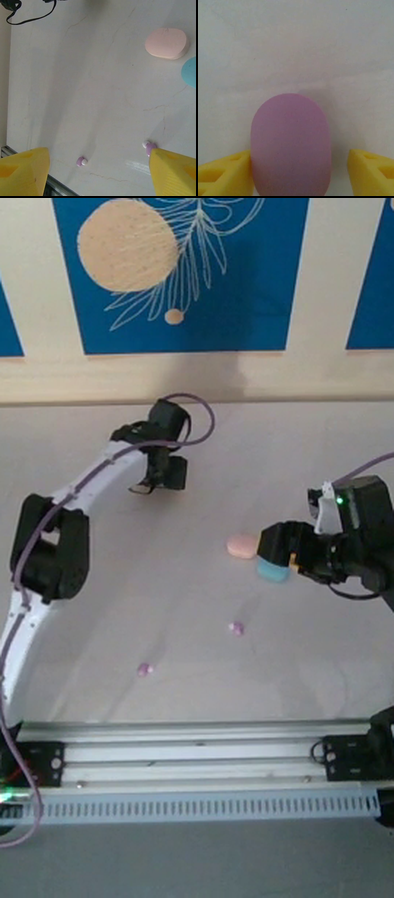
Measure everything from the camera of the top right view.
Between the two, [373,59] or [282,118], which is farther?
[373,59]

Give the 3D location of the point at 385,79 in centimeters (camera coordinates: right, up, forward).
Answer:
(5.7, 1.1, 9.9)

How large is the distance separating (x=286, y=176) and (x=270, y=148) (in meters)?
0.014

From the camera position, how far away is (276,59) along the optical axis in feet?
0.341

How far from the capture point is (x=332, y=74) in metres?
0.101

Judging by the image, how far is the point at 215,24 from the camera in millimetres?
107

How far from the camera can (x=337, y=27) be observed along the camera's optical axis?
10.2cm

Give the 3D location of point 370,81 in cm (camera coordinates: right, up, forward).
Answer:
(4.7, 1.1, 10.0)

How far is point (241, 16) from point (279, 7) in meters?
0.026

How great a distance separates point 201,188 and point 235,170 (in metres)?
0.013

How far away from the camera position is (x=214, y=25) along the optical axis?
0.352ft

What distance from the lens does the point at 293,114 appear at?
0.074 m

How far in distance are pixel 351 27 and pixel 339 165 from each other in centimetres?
8.7

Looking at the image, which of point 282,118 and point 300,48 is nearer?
point 282,118

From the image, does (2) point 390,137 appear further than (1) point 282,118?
Yes

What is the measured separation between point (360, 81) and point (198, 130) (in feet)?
0.360

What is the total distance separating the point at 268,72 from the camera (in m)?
0.104

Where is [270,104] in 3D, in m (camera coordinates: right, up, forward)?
(-0.012, -0.003, 0.076)

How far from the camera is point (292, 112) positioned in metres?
0.074

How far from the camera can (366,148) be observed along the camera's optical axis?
99mm

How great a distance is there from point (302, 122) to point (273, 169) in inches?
0.96
